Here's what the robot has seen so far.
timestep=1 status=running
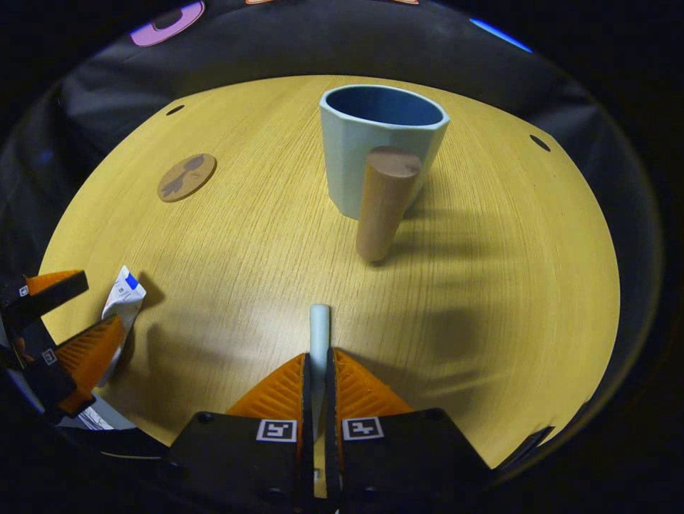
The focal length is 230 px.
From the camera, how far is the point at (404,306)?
About 6.1 in.

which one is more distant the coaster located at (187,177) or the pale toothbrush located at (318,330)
The coaster.

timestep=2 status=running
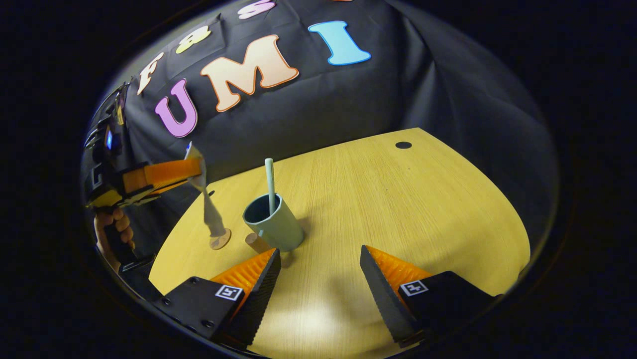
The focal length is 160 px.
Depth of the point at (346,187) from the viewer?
About 14.9 in.

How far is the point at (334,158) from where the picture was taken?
About 20.9 in.

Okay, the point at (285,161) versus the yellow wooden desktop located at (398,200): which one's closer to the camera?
The yellow wooden desktop located at (398,200).

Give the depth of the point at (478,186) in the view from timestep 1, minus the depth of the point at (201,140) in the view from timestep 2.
-14.9 in.

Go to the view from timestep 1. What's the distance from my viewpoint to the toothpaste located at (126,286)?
About 5.4 in.

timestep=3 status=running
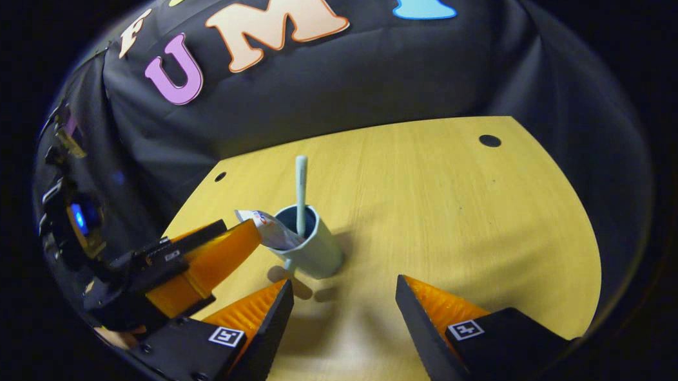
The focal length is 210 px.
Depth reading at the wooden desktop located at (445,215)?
About 11.5 in.

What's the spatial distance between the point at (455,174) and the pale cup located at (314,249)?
About 11.8 in.

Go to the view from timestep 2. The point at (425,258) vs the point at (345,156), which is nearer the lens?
The point at (425,258).

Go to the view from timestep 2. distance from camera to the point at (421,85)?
About 17.7 in.

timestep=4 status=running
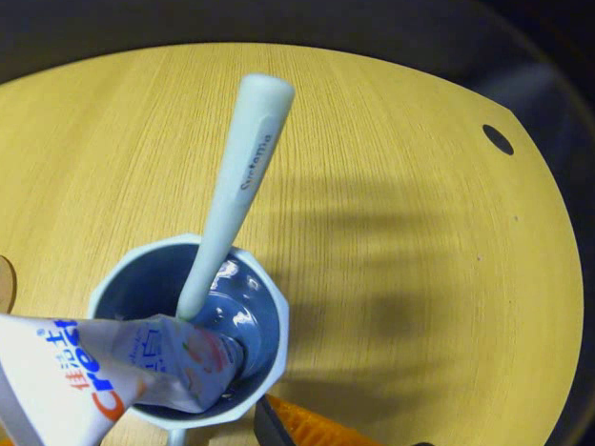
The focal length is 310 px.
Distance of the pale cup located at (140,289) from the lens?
About 4.6 in.

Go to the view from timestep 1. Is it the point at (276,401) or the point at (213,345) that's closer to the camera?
The point at (276,401).

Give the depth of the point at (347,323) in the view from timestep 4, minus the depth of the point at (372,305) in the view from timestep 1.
2.0 in.

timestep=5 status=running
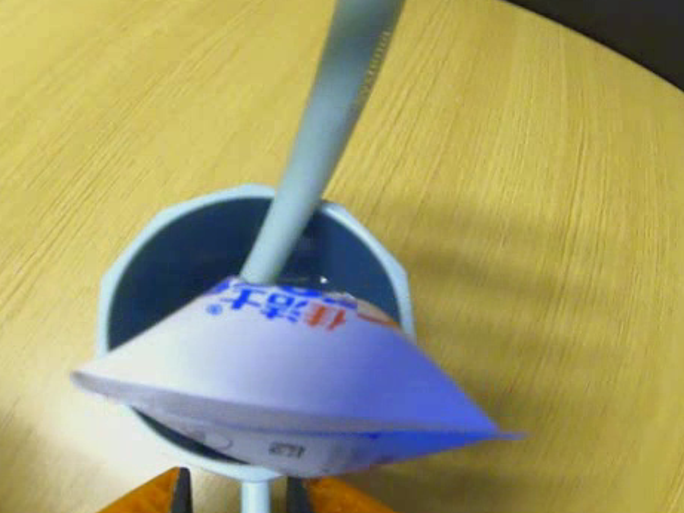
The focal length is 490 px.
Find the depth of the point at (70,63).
About 11.5 in.

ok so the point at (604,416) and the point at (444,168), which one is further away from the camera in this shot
The point at (444,168).

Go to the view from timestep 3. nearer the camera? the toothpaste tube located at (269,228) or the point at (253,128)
The toothpaste tube located at (269,228).

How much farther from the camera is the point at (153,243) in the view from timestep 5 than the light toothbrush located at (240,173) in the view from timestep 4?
1.5 in.

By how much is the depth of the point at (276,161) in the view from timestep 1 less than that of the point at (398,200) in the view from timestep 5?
1.8 in.

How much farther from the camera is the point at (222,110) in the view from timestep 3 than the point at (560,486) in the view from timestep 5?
14.9 in.

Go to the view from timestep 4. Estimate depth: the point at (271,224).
About 9.2 in.

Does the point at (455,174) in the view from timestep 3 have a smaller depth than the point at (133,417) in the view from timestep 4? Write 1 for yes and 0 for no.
0

